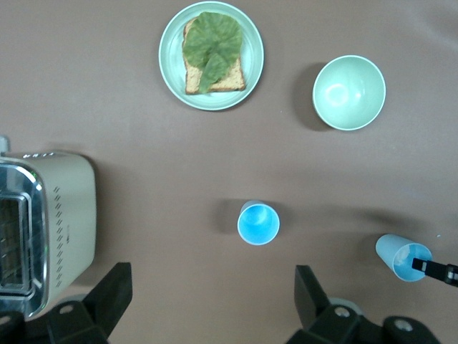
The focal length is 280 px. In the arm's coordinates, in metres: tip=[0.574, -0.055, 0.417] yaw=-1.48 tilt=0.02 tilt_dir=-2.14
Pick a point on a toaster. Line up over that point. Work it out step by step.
Toaster: pixel (46, 188)
Where the gripper would land: (223, 185)
Error right in the picture ~ -0.262 m
Error up in the picture ~ 0.022 m
Picture right, in the arm's axes = (cos(yaw), sin(yaw)) = (cos(-1.48), sin(-1.48)) = (0.091, -0.996)
Picture up, in the arm's axes = (-sin(yaw), cos(yaw)) = (0.996, 0.091)
Move = error right * picture right + error up * picture up = -0.262 * (0.091, -0.996) + 0.022 * (0.996, 0.091) = (-0.002, 0.263) m
Goal = tip + move = (0.574, -0.055) + (-0.002, 0.263) = (0.572, 0.208) m
Distance to move = sqrt((-0.002)**2 + 0.263**2) = 0.263 m
Lined up before moving (within 0.02 m)? 0.263 >= 0.02, so no
